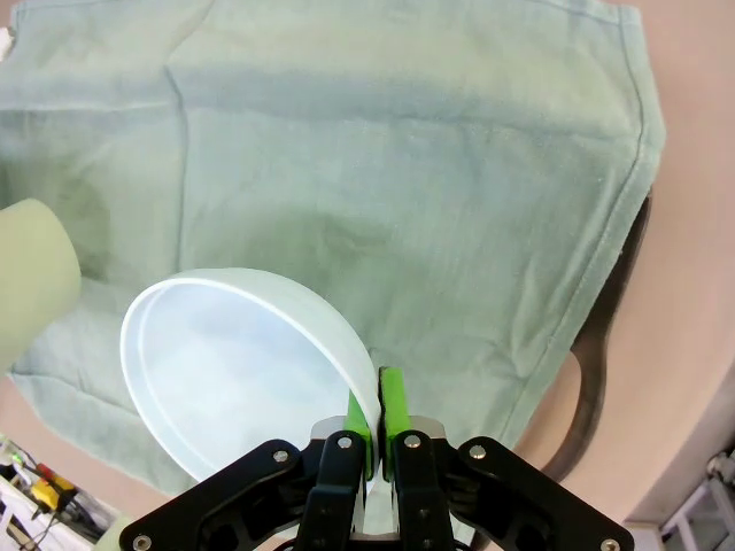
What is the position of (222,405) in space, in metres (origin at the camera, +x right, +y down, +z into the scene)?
(-0.067, 0.054, 0.172)

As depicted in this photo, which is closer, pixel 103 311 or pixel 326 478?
pixel 326 478

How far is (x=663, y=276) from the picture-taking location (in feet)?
0.56

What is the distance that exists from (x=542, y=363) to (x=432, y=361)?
0.05 m

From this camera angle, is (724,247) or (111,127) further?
(111,127)

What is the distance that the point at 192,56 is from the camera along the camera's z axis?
15.3 cm

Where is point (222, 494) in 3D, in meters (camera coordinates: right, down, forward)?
(-0.035, 0.049, 0.085)

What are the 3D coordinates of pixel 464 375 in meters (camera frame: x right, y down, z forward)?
(0.045, 0.045, 0.198)

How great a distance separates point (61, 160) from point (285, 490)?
23.2cm

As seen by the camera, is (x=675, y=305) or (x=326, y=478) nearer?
(x=326, y=478)

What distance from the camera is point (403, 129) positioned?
15.9cm

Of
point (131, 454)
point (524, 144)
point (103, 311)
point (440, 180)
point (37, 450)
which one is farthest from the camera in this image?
point (37, 450)

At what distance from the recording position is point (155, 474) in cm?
26.9

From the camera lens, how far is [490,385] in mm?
197

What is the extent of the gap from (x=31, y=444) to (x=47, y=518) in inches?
26.36

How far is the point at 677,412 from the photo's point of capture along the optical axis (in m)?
0.20

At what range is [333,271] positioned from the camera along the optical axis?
0.629ft

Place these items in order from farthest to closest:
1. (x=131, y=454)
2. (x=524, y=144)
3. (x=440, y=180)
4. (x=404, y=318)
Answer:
(x=131, y=454) > (x=404, y=318) > (x=440, y=180) > (x=524, y=144)

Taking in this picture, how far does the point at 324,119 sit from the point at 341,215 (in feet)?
0.14

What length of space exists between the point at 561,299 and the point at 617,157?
0.216ft

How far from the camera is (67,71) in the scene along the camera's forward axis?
0.16 m

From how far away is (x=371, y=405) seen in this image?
12.6cm

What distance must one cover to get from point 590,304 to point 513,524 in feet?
0.36
